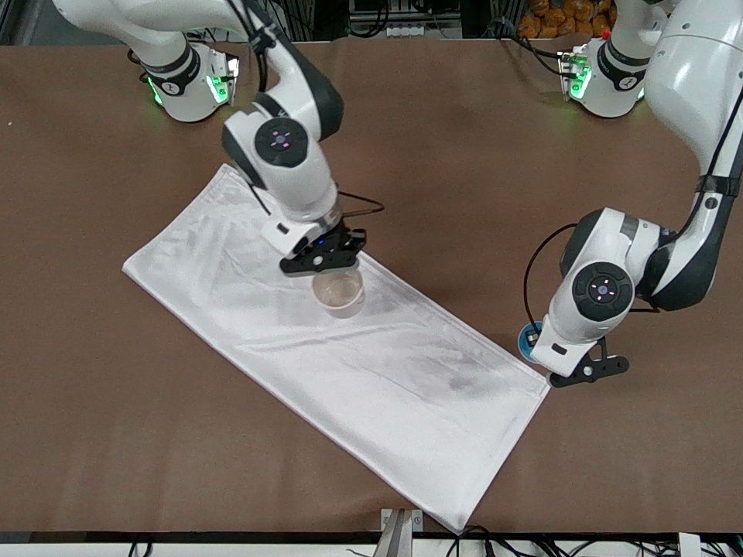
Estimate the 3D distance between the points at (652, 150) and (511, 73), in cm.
39.4
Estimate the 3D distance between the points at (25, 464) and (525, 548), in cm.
98.0
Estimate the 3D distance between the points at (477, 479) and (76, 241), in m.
1.024
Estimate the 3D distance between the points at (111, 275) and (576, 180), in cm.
108.7
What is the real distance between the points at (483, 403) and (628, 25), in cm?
82.0
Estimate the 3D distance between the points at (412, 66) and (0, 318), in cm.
112.0
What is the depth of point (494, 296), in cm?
110.2
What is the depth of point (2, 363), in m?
1.077
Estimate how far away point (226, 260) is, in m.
1.141
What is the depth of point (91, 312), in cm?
111.2
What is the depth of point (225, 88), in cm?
129.1
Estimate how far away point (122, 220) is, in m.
1.189
